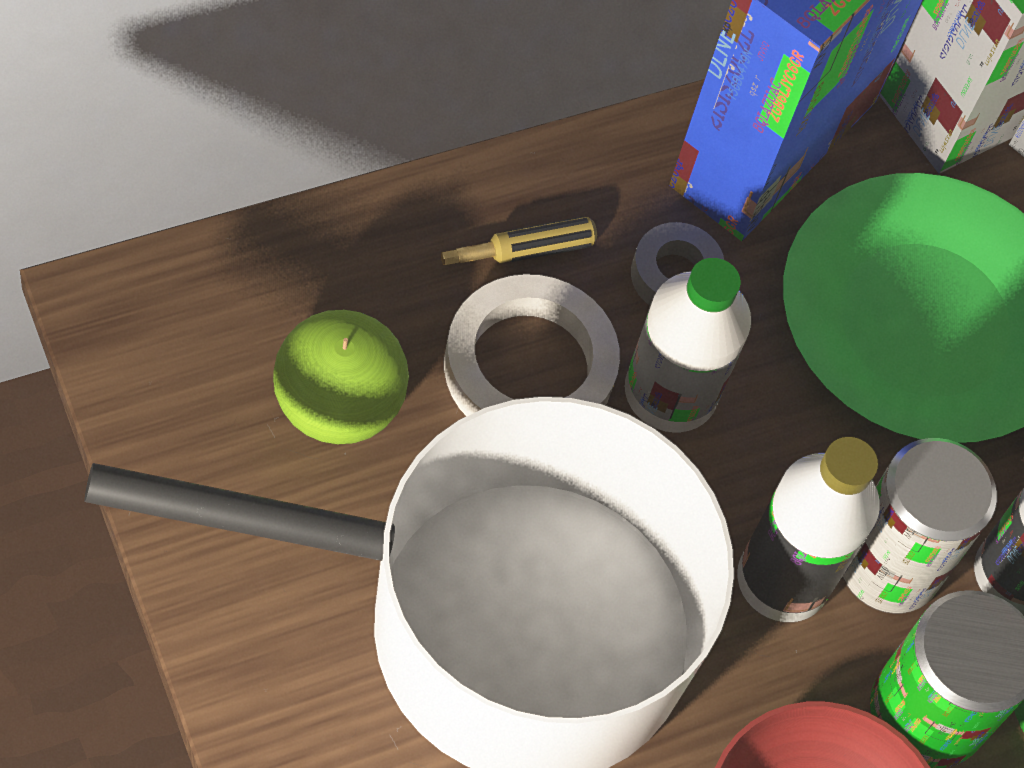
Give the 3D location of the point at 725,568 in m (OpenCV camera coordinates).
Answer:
(0.122, 0.105, 1.368)

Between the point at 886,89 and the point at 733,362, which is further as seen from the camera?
the point at 886,89

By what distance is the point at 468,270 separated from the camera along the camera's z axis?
61.55 inches

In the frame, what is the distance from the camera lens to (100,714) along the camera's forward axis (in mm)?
2121

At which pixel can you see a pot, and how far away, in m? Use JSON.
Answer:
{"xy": [517, 577], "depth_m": 1.464}

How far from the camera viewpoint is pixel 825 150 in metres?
1.629

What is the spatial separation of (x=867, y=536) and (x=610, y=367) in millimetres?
199

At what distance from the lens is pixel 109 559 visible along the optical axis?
7.181ft

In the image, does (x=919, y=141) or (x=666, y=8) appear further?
(x=666, y=8)

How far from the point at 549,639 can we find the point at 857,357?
0.952ft

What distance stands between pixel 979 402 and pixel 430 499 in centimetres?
37.3

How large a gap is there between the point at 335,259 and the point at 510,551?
23.2cm

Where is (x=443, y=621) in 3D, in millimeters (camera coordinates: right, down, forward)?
(-41, 143, 1445)

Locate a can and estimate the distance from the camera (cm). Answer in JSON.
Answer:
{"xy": [922, 524], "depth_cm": 138.2}

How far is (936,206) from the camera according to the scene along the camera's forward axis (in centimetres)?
161.2

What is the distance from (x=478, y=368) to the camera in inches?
59.21

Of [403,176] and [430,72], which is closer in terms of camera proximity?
[403,176]

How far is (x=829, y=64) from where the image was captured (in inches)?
57.20

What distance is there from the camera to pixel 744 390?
60.93 inches
